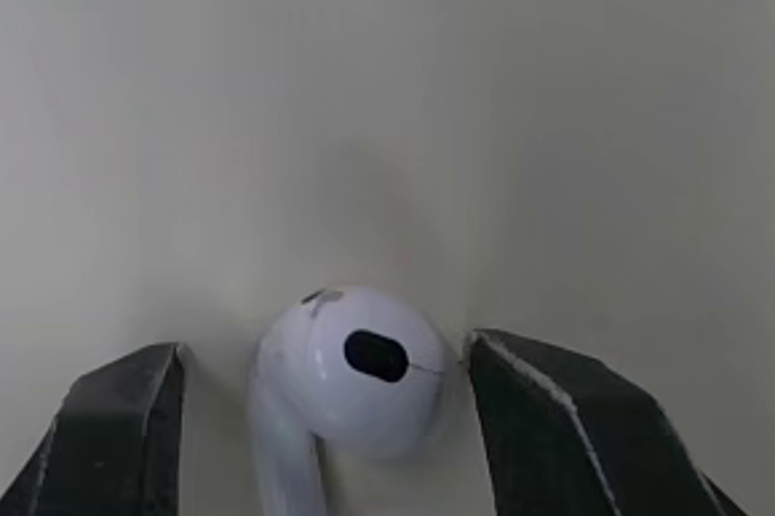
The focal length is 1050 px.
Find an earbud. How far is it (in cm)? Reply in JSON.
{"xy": [351, 364], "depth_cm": 9.5}
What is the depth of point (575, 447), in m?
0.073
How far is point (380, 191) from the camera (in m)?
0.097
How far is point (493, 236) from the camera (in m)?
0.095
